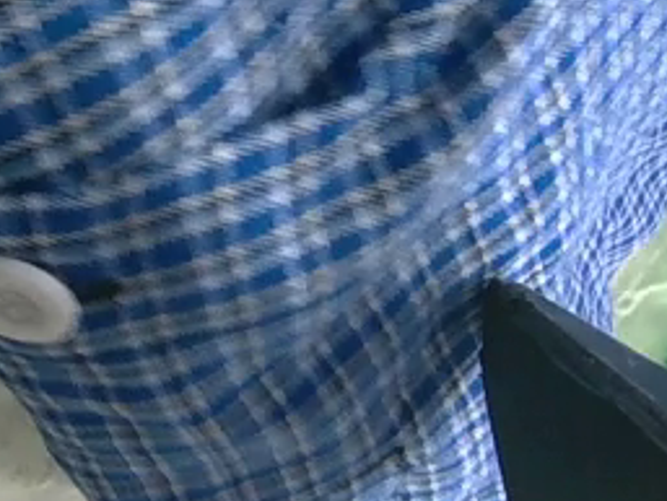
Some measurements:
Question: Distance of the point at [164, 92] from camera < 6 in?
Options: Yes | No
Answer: Yes

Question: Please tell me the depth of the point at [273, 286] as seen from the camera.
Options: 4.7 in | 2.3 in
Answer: 4.7 in

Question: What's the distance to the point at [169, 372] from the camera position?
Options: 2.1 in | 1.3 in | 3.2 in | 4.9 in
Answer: 4.9 in

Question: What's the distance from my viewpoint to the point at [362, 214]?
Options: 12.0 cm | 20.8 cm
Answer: 12.0 cm

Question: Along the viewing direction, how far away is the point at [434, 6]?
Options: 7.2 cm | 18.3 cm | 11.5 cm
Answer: 11.5 cm

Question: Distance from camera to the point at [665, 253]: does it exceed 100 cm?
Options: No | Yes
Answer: No

